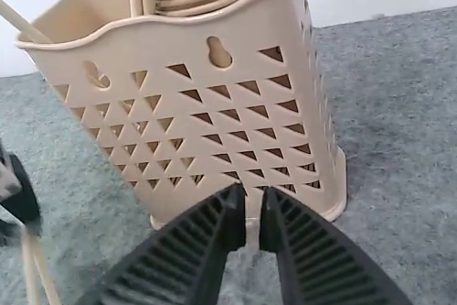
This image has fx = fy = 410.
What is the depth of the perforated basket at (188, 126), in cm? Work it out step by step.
Real size ≈ 14.1 cm
Opposite edges: (84, 126), (320, 76)
Size in the image = √((320 - 84)² + (126 - 76)²) = 241 px
Distance = focal length · real size / size in the image = 410 · 14.1 / 241 = 24.0 cm
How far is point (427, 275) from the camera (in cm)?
21.6
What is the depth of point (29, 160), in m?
0.396
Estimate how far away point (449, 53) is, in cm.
36.5
